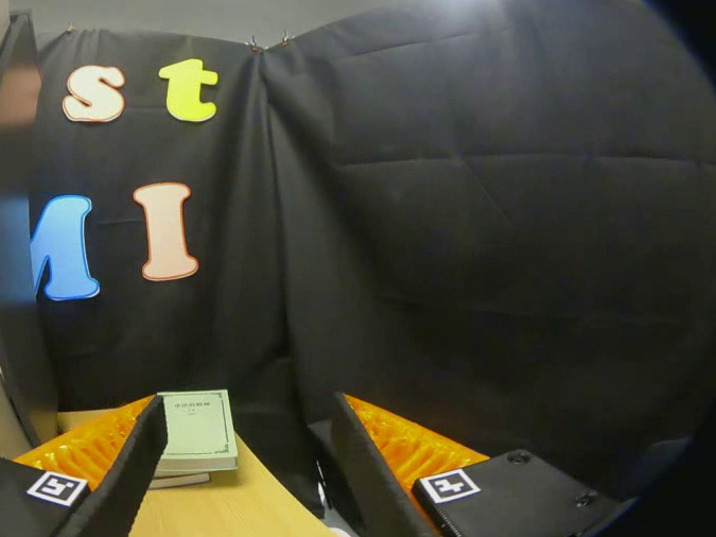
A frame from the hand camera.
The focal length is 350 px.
Q1. camera to the surface at column 48, row 249 distance pls
[cm]
A1. 54.9 centimeters.

Q2. Is it more than 200 centimeters from the camera to the surface at column 241, row 121? Yes or no?
A2. No.

Q3. Now find how far the surface at column 335, row 58 is from the surface at column 241, row 121. [cm]
A3. I'd say 38.0 centimeters.

Q4. Which is nearer to the camera, would you say: the surface at column 335, row 58 or the surface at column 83, row 225?
A4. The surface at column 83, row 225, I think.

Q5. In this image, is the surface at column 284, row 453 over 51 centimeters away from the camera? Yes or no?
A5. Yes.

Q6. How far is the surface at column 83, row 225 from the surface at column 284, row 453 (cm)?
A6. Best guess: 97.9 centimeters.

